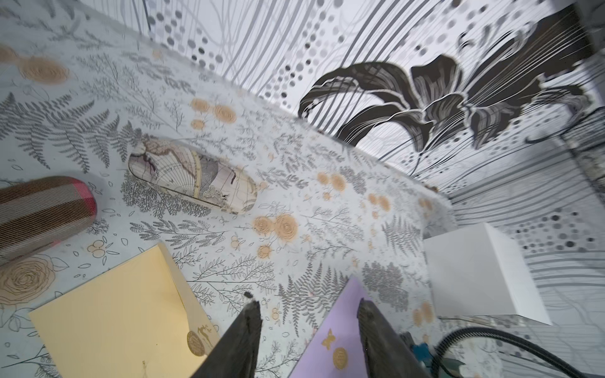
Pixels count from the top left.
**Question:** For the purple envelope at (332, 356) and the cream envelope at (129, 326) to be equally far from the camera by moving only the cream envelope at (129, 326), should the cream envelope at (129, 326) go away from the camera or toward the camera?
**Answer:** Away from the camera.

**Question:** Does a leftward nudge carry the round gold seal at (196, 352) away from the centre or toward the centre of the image?
**Answer:** Away from the centre.

**Question:** In a photo editor, should I drag the purple envelope at (332, 356) right or left to bring it horizontally closer to the cream envelope at (129, 326)?
**Answer:** Left.

**Question:** Adding atmospheric haze in post, where far objects fade toward gray, which of the purple envelope at (332, 356) or the cream envelope at (129, 326) would keep more of its original color?
**Answer:** The cream envelope.

**Question:** If the purple envelope at (332, 356) slides right in the image, does the sideways gap between it and the cream envelope at (129, 326) get smaller?
**Answer:** No.

